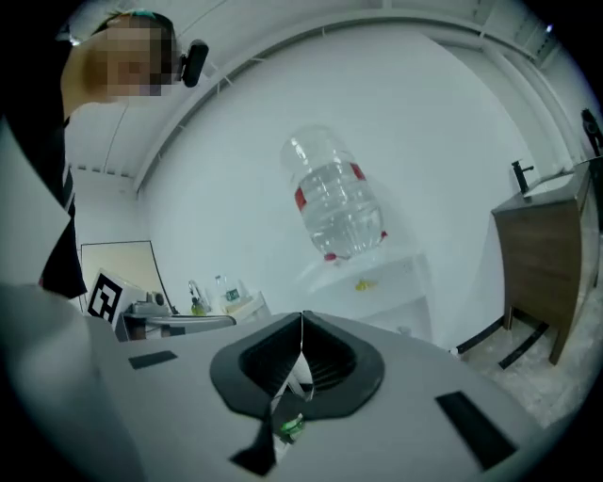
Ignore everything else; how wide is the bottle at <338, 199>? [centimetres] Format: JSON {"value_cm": 22.0}
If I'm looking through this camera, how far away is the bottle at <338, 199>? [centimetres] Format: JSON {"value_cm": 35.7}
